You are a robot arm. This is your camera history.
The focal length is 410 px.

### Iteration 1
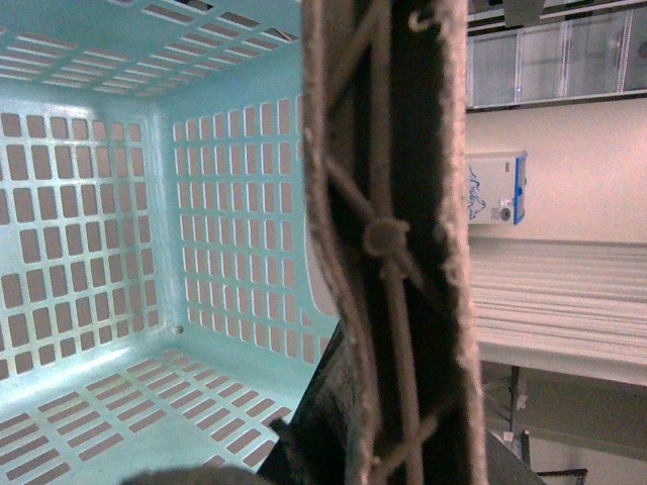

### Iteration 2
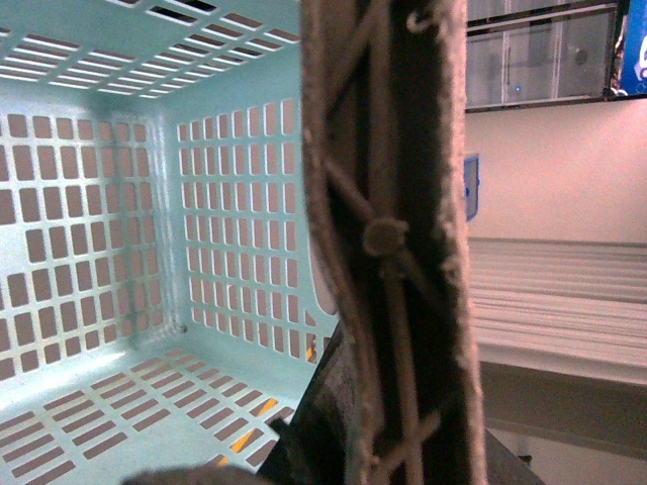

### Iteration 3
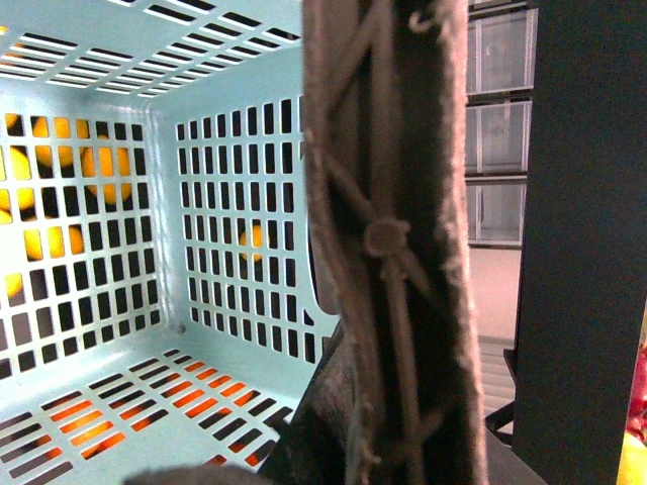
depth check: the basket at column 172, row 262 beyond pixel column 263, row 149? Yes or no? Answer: Yes.
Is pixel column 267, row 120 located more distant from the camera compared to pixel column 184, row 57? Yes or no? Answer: Yes.
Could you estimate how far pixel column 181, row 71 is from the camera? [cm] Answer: 25.8
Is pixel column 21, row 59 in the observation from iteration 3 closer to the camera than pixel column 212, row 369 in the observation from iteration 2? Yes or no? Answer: Yes.
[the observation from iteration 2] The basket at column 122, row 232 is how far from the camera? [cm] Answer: 30.7
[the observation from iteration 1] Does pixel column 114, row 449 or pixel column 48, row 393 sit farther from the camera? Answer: pixel column 48, row 393
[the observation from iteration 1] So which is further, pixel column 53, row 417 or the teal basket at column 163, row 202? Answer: teal basket at column 163, row 202
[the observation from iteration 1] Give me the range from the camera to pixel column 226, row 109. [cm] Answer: 27.8
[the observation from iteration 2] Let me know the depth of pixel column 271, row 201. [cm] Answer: 27.8
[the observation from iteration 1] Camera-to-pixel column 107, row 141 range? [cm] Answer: 28.6
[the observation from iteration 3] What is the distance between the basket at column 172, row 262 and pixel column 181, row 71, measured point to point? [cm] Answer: 16.2
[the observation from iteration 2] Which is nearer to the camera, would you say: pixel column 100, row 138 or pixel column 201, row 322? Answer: pixel column 100, row 138
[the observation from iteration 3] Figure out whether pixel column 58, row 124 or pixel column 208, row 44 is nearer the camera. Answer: pixel column 208, row 44
